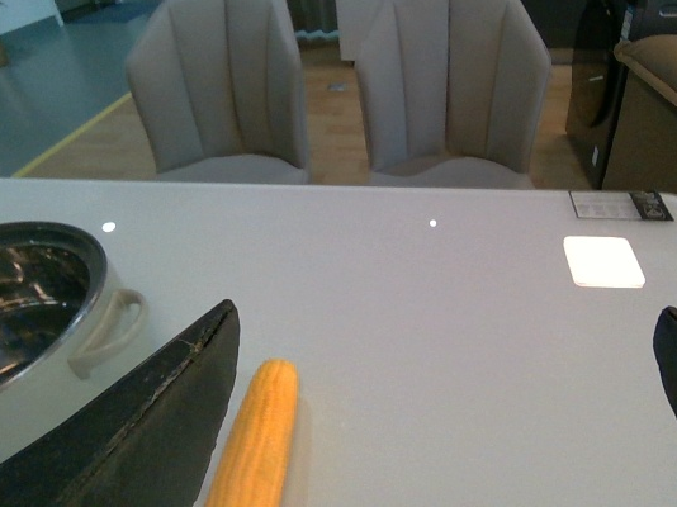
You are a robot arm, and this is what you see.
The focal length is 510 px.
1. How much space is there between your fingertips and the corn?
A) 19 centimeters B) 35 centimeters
B) 35 centimeters
